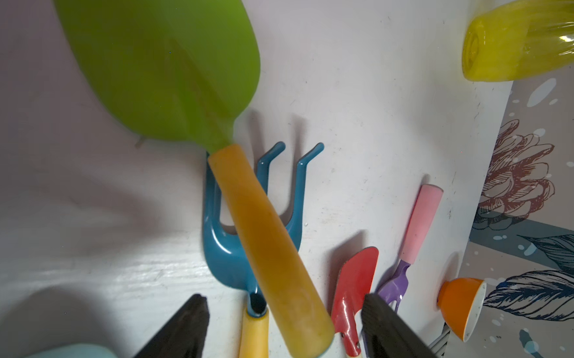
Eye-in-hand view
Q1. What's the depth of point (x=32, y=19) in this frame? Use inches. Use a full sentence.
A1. Along the camera's viewing axis, point (x=32, y=19) is 3.0 inches out.

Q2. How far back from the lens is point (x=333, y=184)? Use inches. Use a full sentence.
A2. In this image, the depth of point (x=333, y=184) is roughly 7.5 inches.

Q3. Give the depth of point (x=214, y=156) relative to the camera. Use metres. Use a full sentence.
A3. The depth of point (x=214, y=156) is 0.104 metres.

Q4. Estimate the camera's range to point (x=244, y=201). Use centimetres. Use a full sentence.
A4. Point (x=244, y=201) is at a depth of 9.9 centimetres.

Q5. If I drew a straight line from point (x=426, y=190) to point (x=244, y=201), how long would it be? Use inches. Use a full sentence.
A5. Measured point to point, point (x=426, y=190) and point (x=244, y=201) are 11.1 inches apart.

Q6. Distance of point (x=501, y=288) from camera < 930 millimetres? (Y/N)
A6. Y

